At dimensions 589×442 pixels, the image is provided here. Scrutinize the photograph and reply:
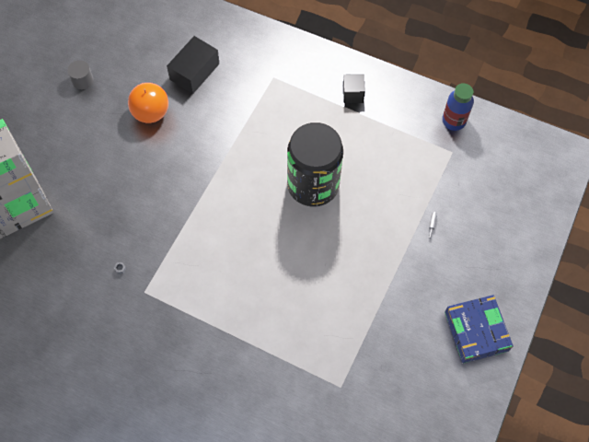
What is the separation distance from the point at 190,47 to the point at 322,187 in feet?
1.189

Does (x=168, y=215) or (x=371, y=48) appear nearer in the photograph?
(x=168, y=215)

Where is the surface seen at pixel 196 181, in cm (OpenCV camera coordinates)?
(-16.2, -6.5, 143.8)

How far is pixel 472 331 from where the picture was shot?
1304 millimetres

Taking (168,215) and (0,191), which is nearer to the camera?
(0,191)

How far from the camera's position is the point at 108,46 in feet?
5.081

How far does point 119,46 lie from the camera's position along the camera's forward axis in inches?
60.98

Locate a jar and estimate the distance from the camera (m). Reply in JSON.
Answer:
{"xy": [314, 164], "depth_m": 1.301}

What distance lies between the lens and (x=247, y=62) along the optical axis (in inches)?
60.53

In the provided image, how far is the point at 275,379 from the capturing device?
1301mm

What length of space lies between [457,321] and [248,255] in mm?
342

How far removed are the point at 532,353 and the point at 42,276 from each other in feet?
4.343

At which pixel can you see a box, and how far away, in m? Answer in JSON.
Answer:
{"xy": [479, 329], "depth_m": 1.306}

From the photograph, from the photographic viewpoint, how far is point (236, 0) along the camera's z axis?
2651 mm

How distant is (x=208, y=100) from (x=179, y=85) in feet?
0.192

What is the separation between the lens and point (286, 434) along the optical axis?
49.89 inches

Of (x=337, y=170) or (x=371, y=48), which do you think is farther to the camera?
(x=371, y=48)

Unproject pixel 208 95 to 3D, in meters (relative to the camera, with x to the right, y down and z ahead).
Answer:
(-0.150, -0.218, 1.508)

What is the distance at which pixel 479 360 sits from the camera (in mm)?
1316
